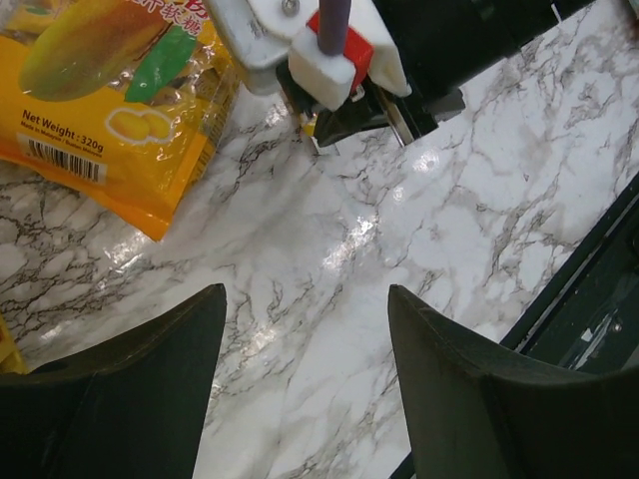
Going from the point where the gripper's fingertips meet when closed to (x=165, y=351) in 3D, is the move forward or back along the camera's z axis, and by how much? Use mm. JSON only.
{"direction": "back", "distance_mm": 57}

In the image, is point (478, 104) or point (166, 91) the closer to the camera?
point (166, 91)

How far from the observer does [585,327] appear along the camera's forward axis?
17.87 inches

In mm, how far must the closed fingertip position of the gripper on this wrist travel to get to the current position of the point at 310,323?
198

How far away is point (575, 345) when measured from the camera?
0.45m

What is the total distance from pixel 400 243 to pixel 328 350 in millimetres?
118

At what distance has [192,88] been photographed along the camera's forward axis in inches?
9.32

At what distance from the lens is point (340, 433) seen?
1.158 ft

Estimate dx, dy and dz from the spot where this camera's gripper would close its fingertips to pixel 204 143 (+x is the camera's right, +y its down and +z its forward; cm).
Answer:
(-6.8, -8.2, 9.6)

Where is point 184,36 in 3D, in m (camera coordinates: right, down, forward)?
(-0.083, -0.125, 0.232)

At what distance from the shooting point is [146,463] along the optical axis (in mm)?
83

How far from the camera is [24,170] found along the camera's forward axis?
0.27 meters

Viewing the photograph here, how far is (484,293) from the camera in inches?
15.85

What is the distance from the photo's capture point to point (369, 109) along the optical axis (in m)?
0.16

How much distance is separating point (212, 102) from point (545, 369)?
0.768ft

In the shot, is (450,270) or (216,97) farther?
(450,270)

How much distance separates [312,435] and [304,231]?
0.18 m

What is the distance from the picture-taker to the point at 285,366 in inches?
13.14

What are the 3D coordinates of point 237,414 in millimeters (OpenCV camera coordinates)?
(-70, 141, 321)

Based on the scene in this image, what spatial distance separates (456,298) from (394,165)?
14.8 cm

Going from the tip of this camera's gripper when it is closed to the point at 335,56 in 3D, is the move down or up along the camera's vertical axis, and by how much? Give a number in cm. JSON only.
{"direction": "up", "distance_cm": 6.8}

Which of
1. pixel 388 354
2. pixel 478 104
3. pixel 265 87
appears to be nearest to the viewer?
pixel 265 87

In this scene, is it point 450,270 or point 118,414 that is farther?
point 450,270

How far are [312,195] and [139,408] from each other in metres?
0.27

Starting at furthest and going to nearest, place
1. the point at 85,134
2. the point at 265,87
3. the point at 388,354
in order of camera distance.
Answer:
the point at 388,354, the point at 85,134, the point at 265,87

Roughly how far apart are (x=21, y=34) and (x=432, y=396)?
27.0 cm

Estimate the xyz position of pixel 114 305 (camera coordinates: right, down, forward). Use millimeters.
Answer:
(-154, 46, 289)
